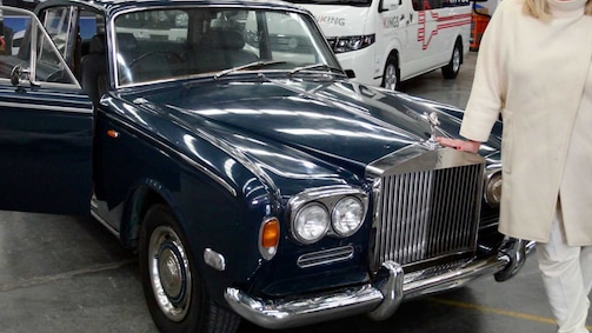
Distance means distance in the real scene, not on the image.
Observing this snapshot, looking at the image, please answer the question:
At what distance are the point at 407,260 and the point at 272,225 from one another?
0.73m

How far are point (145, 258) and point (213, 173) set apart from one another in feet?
2.79

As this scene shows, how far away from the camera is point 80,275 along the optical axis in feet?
12.6

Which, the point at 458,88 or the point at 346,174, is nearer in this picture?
the point at 346,174

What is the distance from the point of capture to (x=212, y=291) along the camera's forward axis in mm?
2691

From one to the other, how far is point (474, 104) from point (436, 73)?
36.5 feet

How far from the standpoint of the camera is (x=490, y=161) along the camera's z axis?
3.16m

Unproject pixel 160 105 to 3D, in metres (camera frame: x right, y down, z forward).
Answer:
(-0.68, -0.31, 3.37)

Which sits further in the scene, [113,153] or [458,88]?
[458,88]

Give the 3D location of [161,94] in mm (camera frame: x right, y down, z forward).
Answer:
(-707, -379, 3549)

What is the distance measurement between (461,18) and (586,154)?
33.6 ft

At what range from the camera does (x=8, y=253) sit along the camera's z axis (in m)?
4.15

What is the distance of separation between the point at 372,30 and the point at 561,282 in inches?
245

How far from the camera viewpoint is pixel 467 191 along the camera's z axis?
3.01 m

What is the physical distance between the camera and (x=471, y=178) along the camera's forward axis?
3.00 metres

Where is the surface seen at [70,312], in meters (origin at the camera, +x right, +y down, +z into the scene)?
(-1.14, 0.73, 3.43)

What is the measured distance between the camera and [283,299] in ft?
8.42

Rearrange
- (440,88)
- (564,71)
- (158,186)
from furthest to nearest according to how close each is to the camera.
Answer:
(440,88)
(158,186)
(564,71)

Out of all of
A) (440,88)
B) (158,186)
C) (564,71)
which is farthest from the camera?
(440,88)

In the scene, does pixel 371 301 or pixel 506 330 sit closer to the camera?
pixel 371 301

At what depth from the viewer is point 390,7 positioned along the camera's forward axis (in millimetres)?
8834

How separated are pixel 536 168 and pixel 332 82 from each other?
1711 millimetres

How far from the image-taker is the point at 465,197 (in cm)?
301
